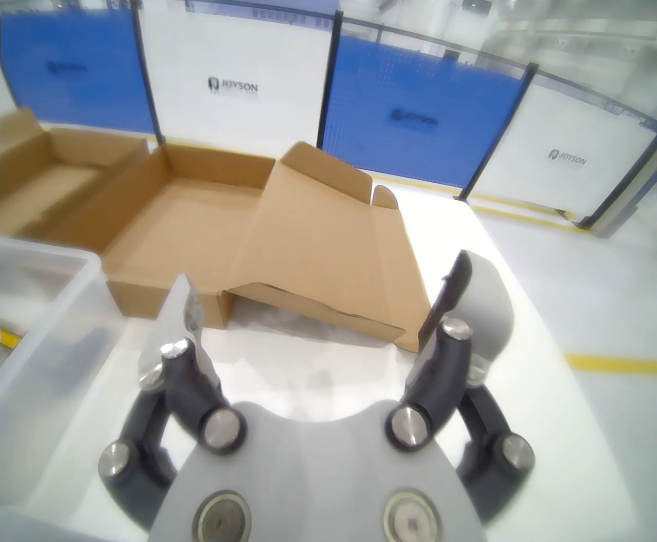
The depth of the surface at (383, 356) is 0.9 feet.
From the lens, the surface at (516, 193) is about 8.3 feet away.
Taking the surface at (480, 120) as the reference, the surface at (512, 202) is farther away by 1.9 feet.
